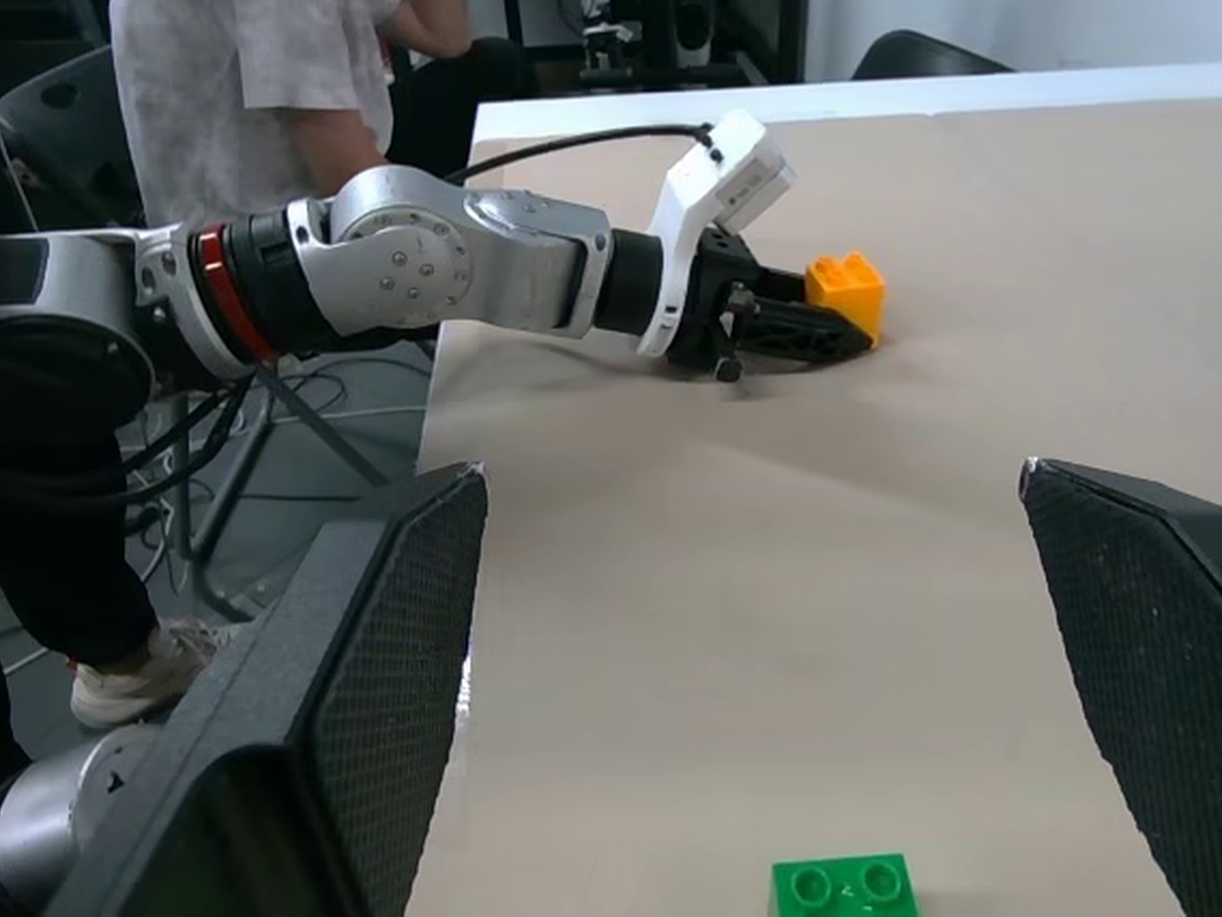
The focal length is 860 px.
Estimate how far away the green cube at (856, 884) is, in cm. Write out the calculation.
Real span ≈ 3.2 cm
Endpoints: (772, 884), (911, 884)
Apparent span = 911 − 772 = 139 px
Depth = focal length × real span / apparent span = 860 × 3.2 / 139 = 19.8 cm
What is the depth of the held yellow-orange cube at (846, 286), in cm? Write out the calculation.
Real span ≈ 4.2 cm
Endpoints: (812, 262), (883, 311)
Apparent span = √((883 − 812)² + (311 − 262)²) = 86 px
Depth = focal length × real span / apparent span = 860 × 4.2 / 86 = 42.0 cm
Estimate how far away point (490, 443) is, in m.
0.382
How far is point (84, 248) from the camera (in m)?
0.321
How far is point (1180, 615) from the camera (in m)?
0.073
